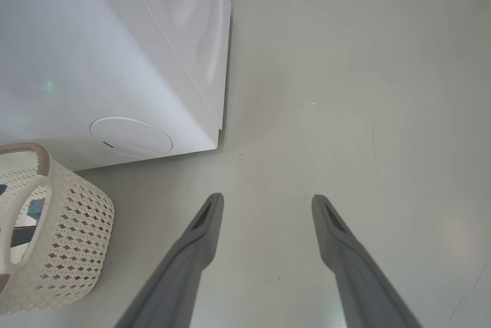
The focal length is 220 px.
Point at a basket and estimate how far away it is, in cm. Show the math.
Position in the image: (43, 283)
Edge pixels: (41, 146), (41, 309)
Size in pixels = 309 − 146 = 163 px
Physical size ≈ 19.7 cm
Depth = focal length × physical size / size in pixels = 220 × 19.7 / 163 = 26.6 cm
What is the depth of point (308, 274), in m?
0.253
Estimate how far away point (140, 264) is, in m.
0.314
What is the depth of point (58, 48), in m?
0.180
